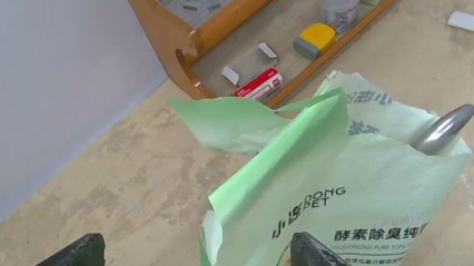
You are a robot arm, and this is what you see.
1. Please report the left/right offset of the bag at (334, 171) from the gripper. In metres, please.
Estimate: 0.085 metres to the right.
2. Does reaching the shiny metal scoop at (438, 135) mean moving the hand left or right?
Right, no doubt.
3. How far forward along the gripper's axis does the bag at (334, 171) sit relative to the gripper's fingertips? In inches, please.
Something like 4.3 inches.
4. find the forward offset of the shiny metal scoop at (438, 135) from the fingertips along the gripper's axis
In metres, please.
Roughly 0.167 metres.
